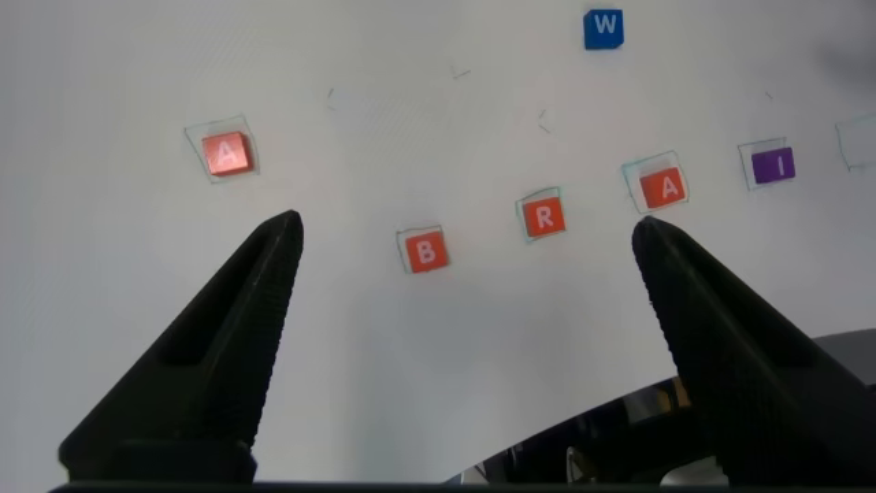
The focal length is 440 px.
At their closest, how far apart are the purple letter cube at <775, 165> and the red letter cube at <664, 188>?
8.6 cm.
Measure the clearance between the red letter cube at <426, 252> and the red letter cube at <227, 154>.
13.5 cm.
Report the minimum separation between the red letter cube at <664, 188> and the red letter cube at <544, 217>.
8.4 cm.
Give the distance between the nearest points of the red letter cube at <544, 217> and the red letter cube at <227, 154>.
22.7 cm.
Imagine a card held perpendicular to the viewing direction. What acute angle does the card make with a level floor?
9°.
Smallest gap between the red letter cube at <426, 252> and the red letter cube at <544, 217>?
7.5 cm.
